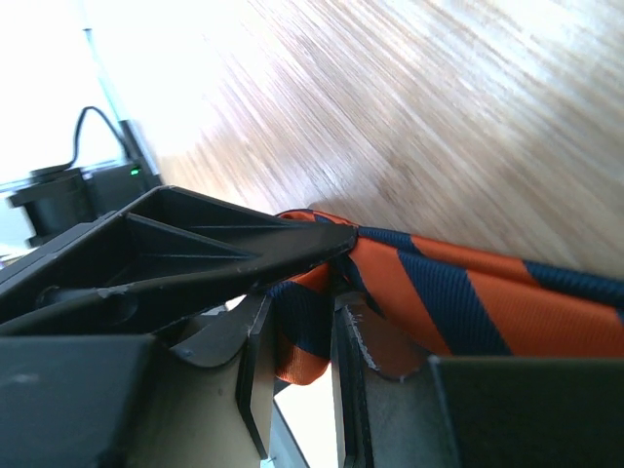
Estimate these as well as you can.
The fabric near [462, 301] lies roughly 6.6 centimetres from the fingertips.
